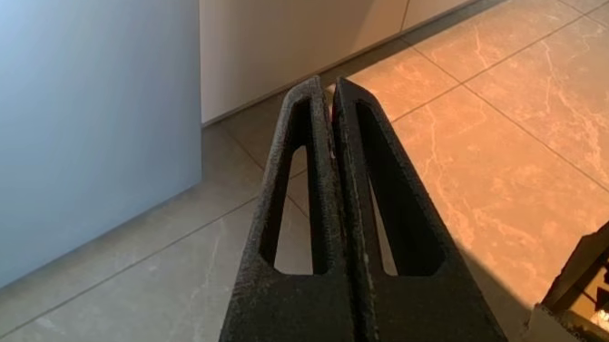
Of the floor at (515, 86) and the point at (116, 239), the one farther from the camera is the floor at (515, 86).
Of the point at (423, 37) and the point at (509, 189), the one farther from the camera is the point at (423, 37).
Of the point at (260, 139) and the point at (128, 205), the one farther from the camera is the point at (260, 139).
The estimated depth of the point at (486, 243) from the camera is 1.19 m.
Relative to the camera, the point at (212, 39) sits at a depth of 1.04 m.
